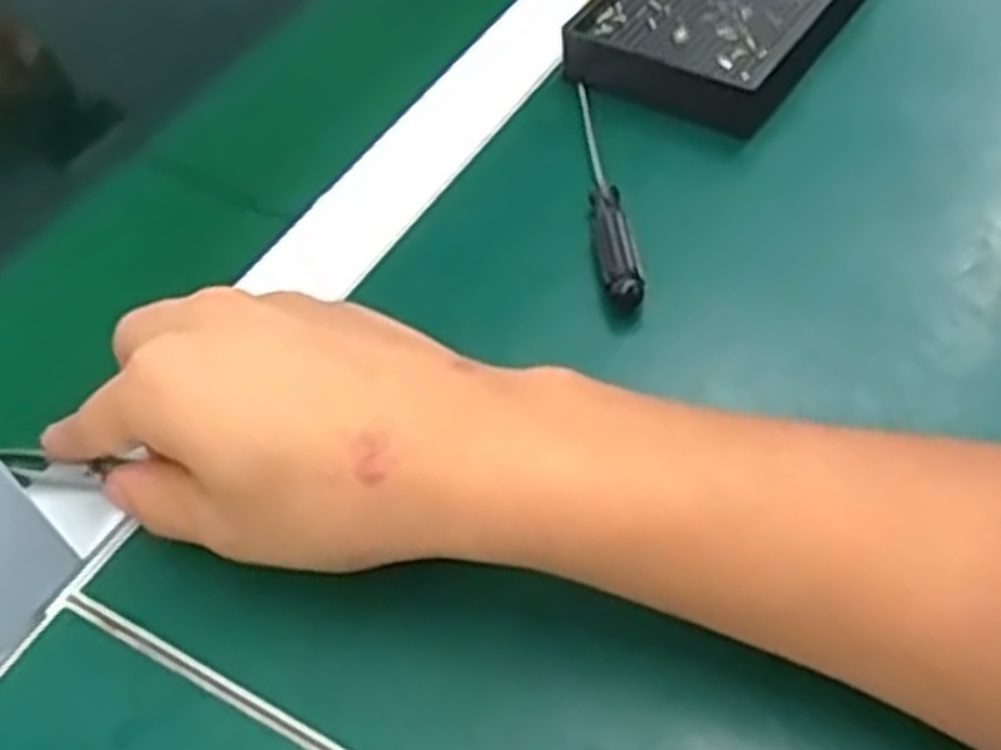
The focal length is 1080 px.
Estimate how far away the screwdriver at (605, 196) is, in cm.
41.2
